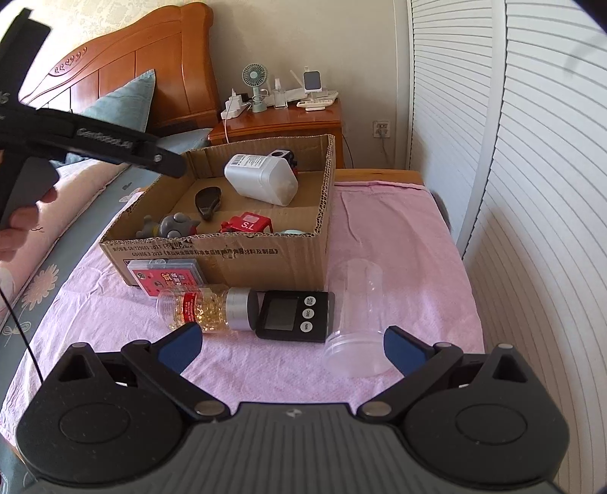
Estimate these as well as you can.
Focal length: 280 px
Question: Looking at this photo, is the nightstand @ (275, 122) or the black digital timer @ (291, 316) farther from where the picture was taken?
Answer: The nightstand.

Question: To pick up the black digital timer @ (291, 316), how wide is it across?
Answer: 7 cm.

